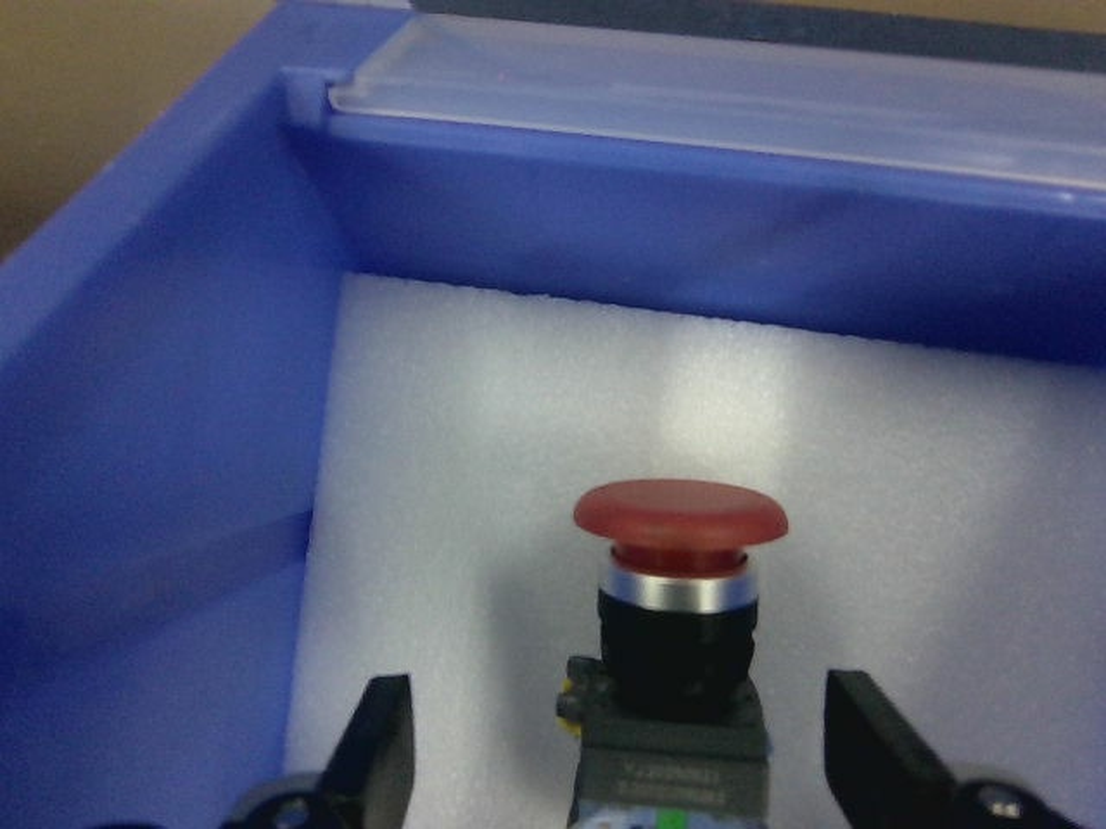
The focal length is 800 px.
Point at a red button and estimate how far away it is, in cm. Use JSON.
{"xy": [669, 527], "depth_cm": 14.1}
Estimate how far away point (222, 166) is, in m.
0.123
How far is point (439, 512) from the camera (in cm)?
17.3
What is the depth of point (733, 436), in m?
0.168
